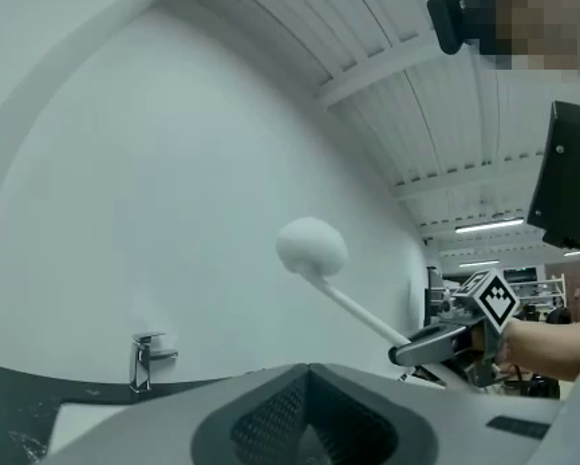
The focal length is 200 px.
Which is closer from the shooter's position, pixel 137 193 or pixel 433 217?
pixel 137 193

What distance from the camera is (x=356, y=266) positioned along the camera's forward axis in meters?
1.733

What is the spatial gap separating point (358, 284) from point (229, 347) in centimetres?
127.6

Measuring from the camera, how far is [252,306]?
0.899m

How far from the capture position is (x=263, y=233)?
105.1 centimetres

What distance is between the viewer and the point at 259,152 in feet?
3.789

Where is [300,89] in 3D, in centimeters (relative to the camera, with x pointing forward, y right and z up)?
(167.8, 7.5, 130.4)

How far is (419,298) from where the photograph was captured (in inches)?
133.67

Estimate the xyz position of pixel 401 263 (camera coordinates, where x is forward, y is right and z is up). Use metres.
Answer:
(2.720, 1.654, -0.428)

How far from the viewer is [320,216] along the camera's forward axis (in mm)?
1467

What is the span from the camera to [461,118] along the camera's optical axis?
68.96 inches

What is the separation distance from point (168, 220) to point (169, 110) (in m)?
0.503

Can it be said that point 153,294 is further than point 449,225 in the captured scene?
No

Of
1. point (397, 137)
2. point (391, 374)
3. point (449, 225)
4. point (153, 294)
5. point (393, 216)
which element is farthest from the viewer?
point (449, 225)

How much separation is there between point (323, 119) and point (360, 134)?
2.549ft

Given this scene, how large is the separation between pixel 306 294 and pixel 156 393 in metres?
0.906

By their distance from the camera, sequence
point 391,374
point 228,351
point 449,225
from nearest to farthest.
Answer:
1. point 228,351
2. point 391,374
3. point 449,225

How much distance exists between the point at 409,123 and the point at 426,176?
1104 millimetres

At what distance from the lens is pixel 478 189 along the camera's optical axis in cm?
261.2

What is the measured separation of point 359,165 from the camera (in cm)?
226.0

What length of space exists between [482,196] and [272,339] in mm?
4101

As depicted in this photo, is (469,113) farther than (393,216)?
No

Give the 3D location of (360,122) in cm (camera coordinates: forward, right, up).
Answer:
(220.9, 80.8, 132.4)
